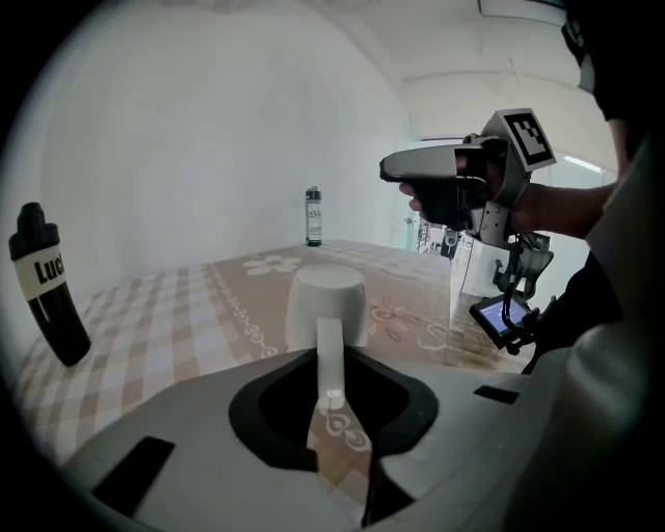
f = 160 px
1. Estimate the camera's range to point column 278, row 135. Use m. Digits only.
0.520
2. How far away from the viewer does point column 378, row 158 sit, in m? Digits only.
1.129
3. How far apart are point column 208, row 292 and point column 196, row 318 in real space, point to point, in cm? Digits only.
9.6
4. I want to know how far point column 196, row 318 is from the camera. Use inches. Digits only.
7.7
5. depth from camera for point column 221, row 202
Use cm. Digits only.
44.4
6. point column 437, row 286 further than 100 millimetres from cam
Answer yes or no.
Yes
